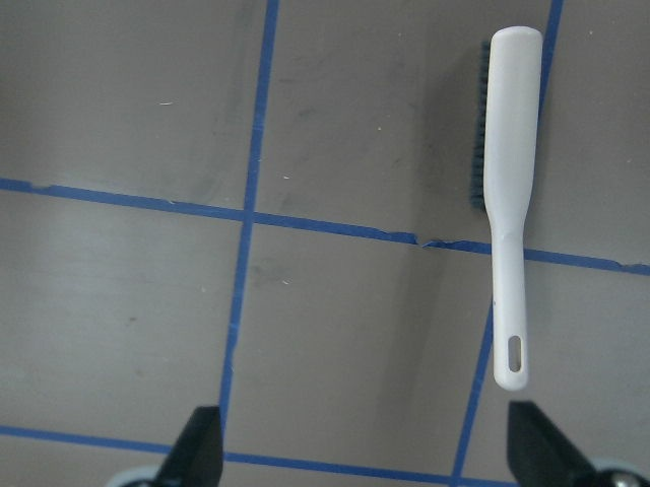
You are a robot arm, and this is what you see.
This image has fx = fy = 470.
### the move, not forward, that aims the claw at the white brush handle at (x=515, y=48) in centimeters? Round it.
13 centimetres to the right, 19 centimetres up

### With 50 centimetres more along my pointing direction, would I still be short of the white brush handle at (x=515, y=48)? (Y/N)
N

